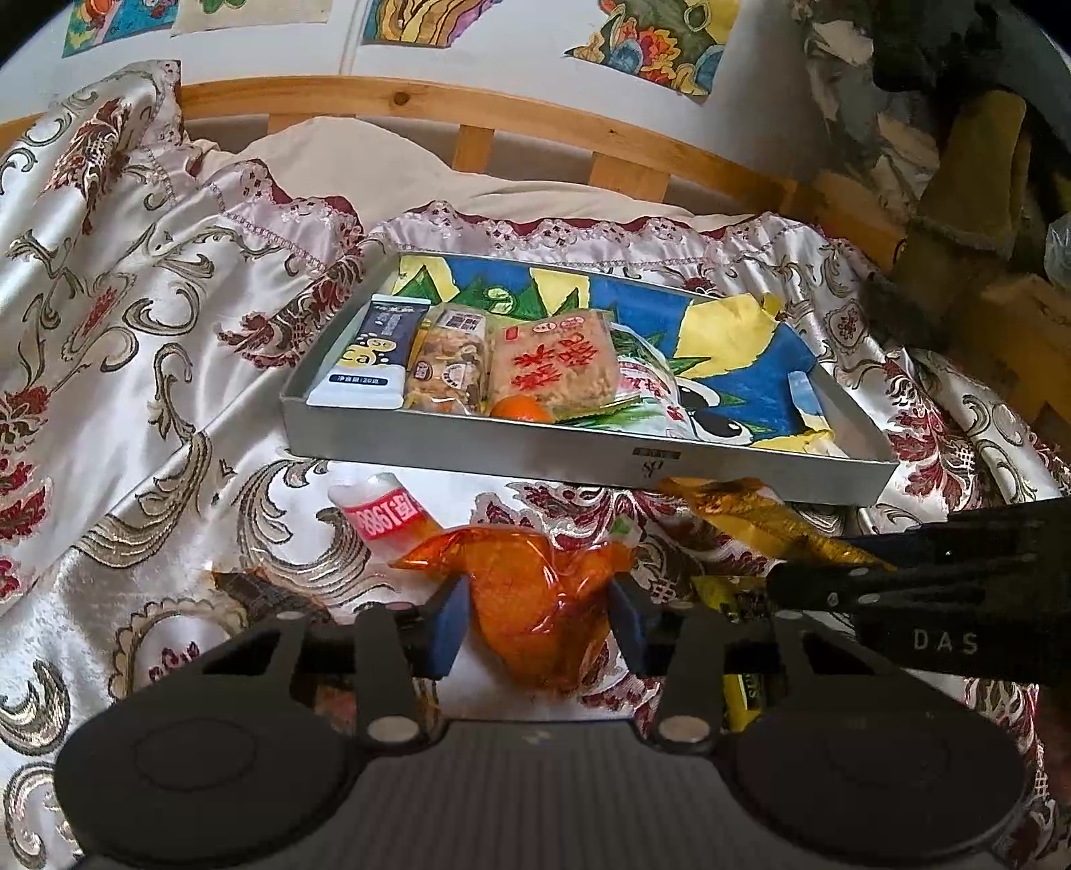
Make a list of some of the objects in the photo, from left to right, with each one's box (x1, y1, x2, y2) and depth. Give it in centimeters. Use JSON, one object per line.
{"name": "grey shallow box", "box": [281, 252, 897, 506], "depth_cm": 23.2}
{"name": "blue white snack packet", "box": [306, 294, 431, 410], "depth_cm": 23.3}
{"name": "colorful drawing", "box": [392, 254, 830, 452], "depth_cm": 38.8}
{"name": "brown snack packet", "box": [404, 304, 489, 415], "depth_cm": 25.2}
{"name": "orange fruit", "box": [490, 394, 554, 424], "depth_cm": 24.3}
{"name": "yellow black snack packet", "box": [659, 478, 890, 731], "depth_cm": 18.3}

